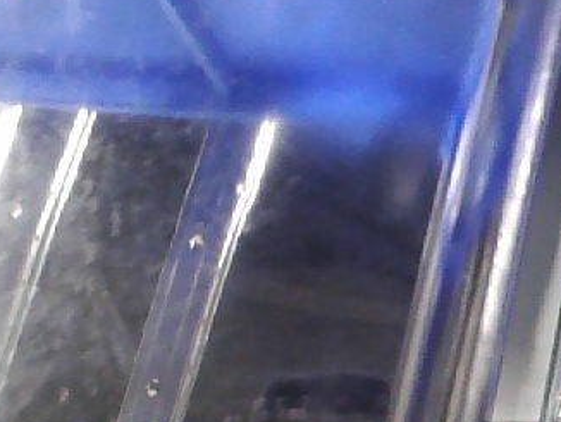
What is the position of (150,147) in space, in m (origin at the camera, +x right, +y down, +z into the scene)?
(-0.045, -0.022, 0.293)

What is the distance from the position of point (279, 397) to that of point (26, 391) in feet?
0.30

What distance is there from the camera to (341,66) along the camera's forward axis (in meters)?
0.25

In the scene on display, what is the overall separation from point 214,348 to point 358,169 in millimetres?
73

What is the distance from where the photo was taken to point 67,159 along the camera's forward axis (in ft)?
0.97

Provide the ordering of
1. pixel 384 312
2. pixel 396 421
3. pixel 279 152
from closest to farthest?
pixel 396 421, pixel 384 312, pixel 279 152

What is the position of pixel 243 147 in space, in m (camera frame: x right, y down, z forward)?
(-0.012, -0.021, 0.286)

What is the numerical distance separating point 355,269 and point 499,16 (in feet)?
0.35

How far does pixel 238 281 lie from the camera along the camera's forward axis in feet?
0.88

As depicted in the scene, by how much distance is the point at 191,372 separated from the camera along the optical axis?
0.876 feet

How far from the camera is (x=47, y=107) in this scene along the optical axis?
29.9 cm

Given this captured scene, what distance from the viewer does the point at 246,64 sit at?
26.8 cm

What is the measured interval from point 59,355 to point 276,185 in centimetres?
9.2

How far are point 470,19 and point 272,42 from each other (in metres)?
0.07

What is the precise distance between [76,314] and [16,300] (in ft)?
0.07

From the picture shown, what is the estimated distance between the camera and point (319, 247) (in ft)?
0.87

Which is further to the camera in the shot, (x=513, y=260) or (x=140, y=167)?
(x=140, y=167)

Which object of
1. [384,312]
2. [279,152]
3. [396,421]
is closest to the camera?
[396,421]

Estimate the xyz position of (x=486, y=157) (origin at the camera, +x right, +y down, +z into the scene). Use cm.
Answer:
(3.5, -0.9, 14.4)

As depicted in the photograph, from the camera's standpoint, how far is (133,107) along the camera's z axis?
0.971 feet

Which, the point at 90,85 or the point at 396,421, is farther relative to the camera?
the point at 90,85

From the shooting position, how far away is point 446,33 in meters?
0.20

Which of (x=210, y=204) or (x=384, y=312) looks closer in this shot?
(x=384, y=312)
